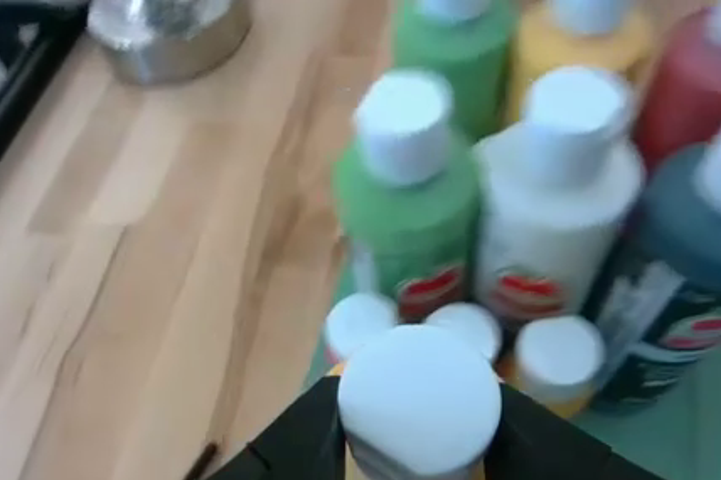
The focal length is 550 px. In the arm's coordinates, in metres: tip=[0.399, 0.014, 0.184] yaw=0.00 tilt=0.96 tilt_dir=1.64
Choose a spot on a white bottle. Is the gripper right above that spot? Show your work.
White bottle: at (561, 162)
Spot straight below the gripper: (412, 403)
Offset right in the picture ≈ 0.046 m
Offset up in the picture ≈ 0.078 m
Picture right, in the arm's axes = (cos(yaw), sin(yaw)) = (cos(0.00), sin(0.00)) = (1.000, 0.000)
Picture up, in the arm's axes = (-sin(yaw), cos(yaw)) = (0.000, 1.000)
Move = offset right * picture right + offset up * picture up = 0.046 * (1.000, 0.000) + 0.078 * (0.000, 1.000) = (0.046, 0.078) m
Target = tip + move = (0.399, 0.014) + (0.046, 0.078) = (0.445, 0.092) m
Distance to move = sqrt(0.046^2 + 0.078^2) = 0.091 m
Lined up (within 0.02 m)? 0.091 >= 0.02, so no
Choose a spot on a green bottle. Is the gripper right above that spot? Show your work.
Green bottle: at (452, 32)
Spot straight below the gripper: (412, 403)
Offset right in the picture ≈ 0.023 m
Offset up in the picture ≈ 0.160 m
Picture right, in the arm's axes = (cos(yaw), sin(yaw)) = (cos(0.00), sin(0.00)) = (1.000, 0.000)
Picture up, in the arm's axes = (-sin(yaw), cos(yaw)) = (0.000, 1.000)
Move = offset right * picture right + offset up * picture up = 0.023 * (1.000, 0.000) + 0.160 * (0.000, 1.000) = (0.023, 0.160) m
Target = tip + move = (0.399, 0.014) + (0.023, 0.160) = (0.422, 0.174) m
Distance to move = sqrt(0.023^2 + 0.160^2) = 0.162 m
Lined up (within 0.02 m)? 0.162 >= 0.02, so no
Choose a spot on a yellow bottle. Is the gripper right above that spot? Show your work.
Yellow bottle: at (576, 32)
Spot straight below the gripper: (412, 403)
Offset right in the picture ≈ 0.066 m
Offset up in the picture ≈ 0.148 m
Picture right, in the arm's axes = (cos(yaw), sin(yaw)) = (cos(0.00), sin(0.00)) = (1.000, 0.000)
Picture up, in the arm's axes = (-sin(yaw), cos(yaw)) = (0.000, 1.000)
Move = offset right * picture right + offset up * picture up = 0.066 * (1.000, 0.000) + 0.148 * (0.000, 1.000) = (0.066, 0.148) m
Target = tip + move = (0.399, 0.014) + (0.066, 0.148) = (0.465, 0.162) m
Distance to move = sqrt(0.066^2 + 0.148^2) = 0.162 m
Lined up (within 0.02 m)? 0.162 >= 0.02, so no
